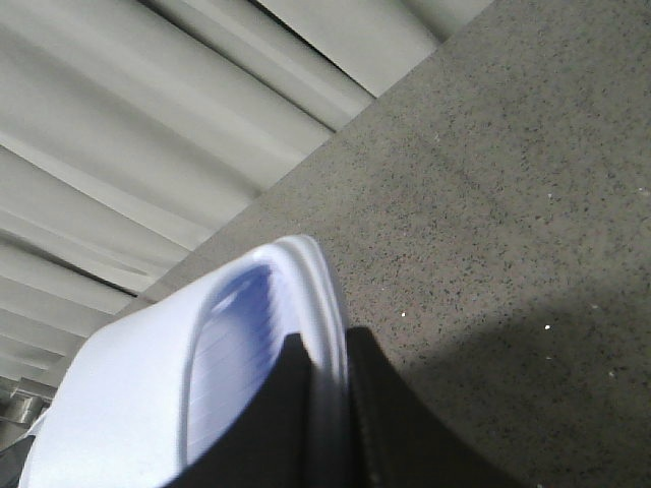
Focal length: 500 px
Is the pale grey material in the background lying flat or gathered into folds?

Gathered into folds

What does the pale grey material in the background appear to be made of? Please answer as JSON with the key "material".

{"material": "fabric"}

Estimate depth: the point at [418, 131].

~49.5 cm

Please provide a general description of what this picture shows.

The picture shows a smooth, curved white object with a bluish inner side and a blurred dark shape close to the camera, above a speckled brown surface with pale grey pleated material behind it.

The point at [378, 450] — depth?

~6.8 cm

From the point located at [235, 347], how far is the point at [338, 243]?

~35.6 cm

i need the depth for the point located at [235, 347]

~15.9 cm

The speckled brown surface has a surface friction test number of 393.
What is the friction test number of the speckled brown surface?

The friction test number of the speckled brown surface is 393.

